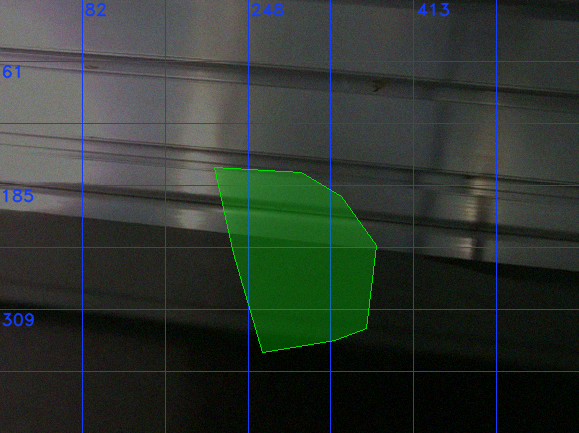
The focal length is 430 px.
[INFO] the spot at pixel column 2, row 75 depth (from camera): 21.0 cm
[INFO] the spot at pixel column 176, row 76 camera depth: 20.3 cm
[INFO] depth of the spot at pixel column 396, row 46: 19.8 cm
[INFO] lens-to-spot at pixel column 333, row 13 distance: 19.8 cm
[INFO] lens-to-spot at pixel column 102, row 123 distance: 21.0 cm
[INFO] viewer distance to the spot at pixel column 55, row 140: 21.4 cm
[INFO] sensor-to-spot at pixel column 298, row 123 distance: 20.9 cm
